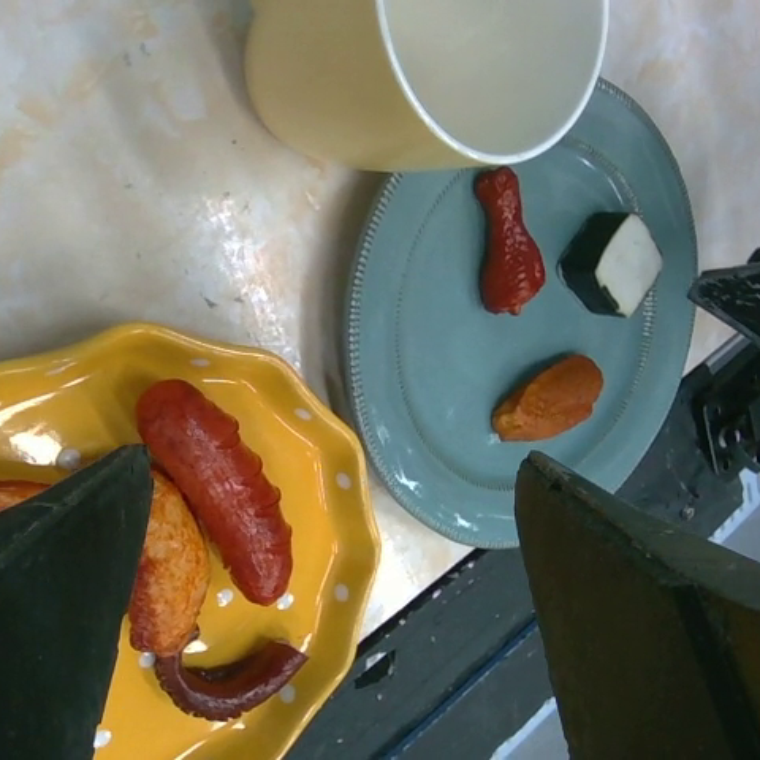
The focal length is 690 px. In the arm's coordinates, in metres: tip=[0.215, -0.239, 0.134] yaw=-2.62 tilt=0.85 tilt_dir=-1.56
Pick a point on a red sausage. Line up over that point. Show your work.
Red sausage: at (217, 483)
Spot straight below the gripper: (196, 404)
Gap right in the image ≈ 0.007 m
Gap up in the image ≈ -0.028 m
Image right, in the arm's axes = (cos(yaw), sin(yaw)) = (cos(-2.62), sin(-2.62)) = (-0.867, -0.498)
Image up, in the arm's axes = (-sin(yaw), cos(yaw)) = (0.498, -0.867)
Move = gap right × image right + gap up × image up = 0.007 × (-0.867, -0.498) + (-0.028) × (0.498, -0.867) = (-0.020, 0.021) m
Goal = tip + move = (0.215, -0.239) + (-0.020, 0.021) = (0.195, -0.218) m
Distance to move = √((-0.020)² + 0.021²) = 0.029 m
Lined up before the move (within 0.02 m)? 0.029 ≥ 0.02, so no
